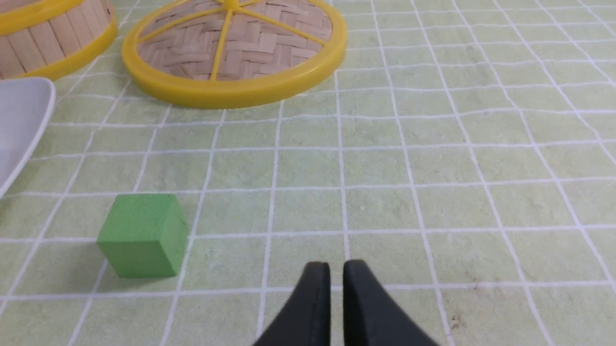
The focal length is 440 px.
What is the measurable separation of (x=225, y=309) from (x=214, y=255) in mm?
39

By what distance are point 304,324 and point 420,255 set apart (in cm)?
19.7

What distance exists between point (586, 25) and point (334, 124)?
330 mm

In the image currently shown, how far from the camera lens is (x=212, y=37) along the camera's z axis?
409 millimetres

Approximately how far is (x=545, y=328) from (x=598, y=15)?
1.394 ft

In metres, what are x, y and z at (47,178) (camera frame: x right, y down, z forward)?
(-0.198, -0.002, 0.322)

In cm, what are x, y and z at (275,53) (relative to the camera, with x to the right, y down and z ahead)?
(-3.8, -11.8, 40.1)

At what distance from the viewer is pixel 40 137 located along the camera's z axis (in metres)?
0.33

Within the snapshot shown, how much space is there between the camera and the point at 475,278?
256 mm

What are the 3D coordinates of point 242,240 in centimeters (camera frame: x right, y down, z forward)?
(-4.8, 3.8, 27.7)

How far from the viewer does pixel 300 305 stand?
0.09 metres

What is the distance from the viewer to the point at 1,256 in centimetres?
27.2

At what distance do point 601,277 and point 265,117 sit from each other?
26.1 centimetres

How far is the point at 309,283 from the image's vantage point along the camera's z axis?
0.10 meters

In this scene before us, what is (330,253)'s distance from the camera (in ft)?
0.88

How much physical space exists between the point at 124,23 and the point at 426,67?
13.75 inches

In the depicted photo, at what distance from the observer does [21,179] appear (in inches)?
12.63

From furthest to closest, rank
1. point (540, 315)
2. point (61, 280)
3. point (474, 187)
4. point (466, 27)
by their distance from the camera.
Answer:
point (466, 27) > point (474, 187) > point (61, 280) > point (540, 315)

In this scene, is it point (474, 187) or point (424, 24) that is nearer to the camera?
point (474, 187)

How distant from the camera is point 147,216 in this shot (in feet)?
0.81

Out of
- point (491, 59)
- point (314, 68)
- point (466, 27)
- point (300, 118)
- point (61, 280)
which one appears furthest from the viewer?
point (466, 27)

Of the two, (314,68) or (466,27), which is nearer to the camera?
(314,68)
